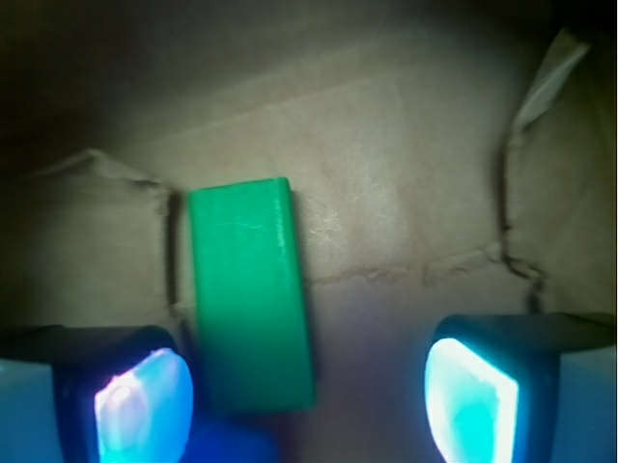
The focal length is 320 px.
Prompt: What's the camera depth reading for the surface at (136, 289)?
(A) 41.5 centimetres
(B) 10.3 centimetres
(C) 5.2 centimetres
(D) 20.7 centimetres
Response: B

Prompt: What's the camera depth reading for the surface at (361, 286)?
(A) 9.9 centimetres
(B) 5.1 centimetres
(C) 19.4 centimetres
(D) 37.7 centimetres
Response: A

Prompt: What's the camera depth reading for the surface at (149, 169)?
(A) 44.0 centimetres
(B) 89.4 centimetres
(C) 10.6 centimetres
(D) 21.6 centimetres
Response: C

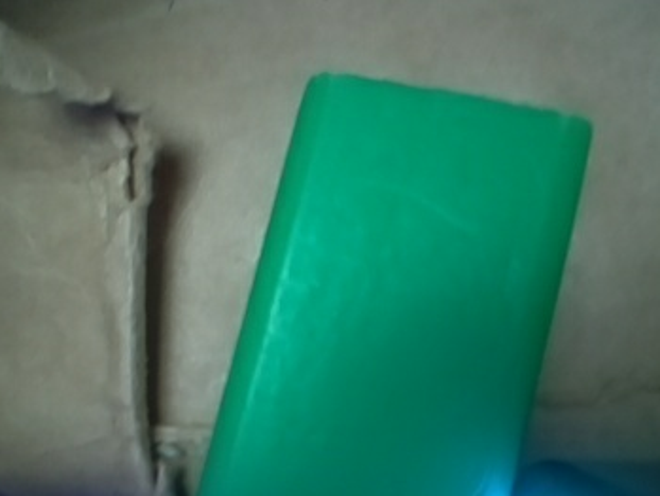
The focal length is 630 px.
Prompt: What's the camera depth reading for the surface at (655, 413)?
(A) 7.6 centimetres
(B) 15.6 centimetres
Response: A

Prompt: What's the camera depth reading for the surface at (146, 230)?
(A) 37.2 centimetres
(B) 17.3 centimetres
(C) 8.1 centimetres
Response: C

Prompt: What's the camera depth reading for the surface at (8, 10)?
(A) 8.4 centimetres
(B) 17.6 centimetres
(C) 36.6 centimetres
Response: A

